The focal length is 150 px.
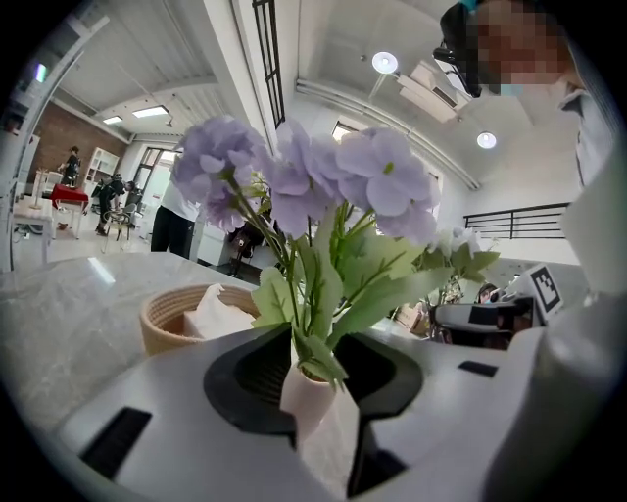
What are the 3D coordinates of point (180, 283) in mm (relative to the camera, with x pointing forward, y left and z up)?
(346, 392, -98)

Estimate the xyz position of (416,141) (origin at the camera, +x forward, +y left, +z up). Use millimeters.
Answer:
(3327, -3095, 3276)

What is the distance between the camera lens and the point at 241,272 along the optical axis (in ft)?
9.57

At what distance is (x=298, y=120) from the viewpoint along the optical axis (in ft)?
10.59

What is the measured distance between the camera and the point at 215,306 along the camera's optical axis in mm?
201

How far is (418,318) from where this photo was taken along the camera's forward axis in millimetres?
3018

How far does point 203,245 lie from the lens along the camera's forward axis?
266.0 cm

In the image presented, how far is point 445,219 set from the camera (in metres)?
3.70

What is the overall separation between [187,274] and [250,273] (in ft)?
9.30

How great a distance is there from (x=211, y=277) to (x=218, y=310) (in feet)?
1.14

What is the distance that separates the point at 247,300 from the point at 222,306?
0.208 feet

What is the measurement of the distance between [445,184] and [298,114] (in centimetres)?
501.2

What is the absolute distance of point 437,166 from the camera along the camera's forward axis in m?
3.62

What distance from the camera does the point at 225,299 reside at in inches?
10.06

